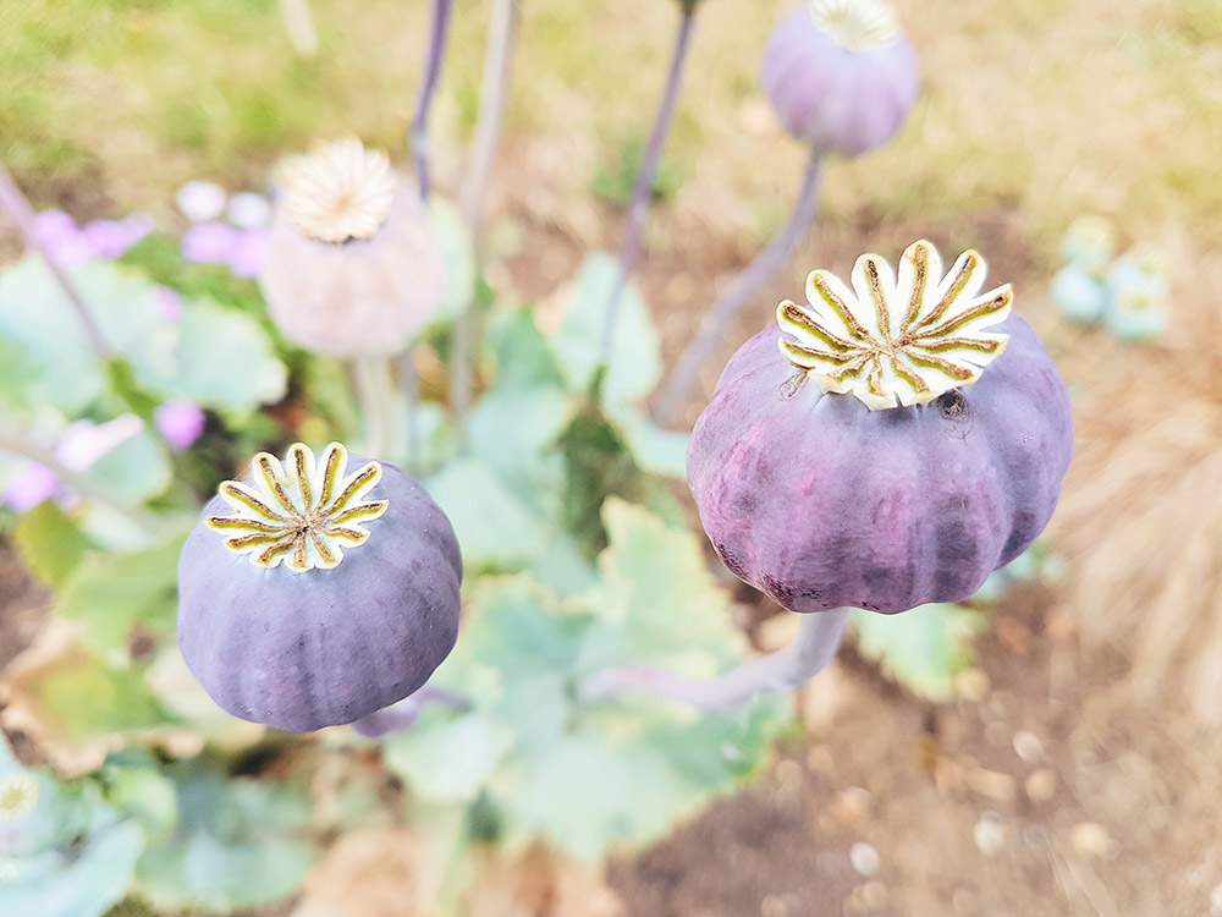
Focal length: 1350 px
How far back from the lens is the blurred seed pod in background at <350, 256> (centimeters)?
~27.2 centimeters.
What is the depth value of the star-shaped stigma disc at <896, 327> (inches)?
~7.3 inches.
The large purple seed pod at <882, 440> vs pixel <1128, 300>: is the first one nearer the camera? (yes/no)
Yes.
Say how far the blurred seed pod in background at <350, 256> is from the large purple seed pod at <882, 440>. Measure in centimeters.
~13.1 centimeters.
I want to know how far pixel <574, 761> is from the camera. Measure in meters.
~0.372 meters.
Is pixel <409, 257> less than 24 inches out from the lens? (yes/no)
Yes.
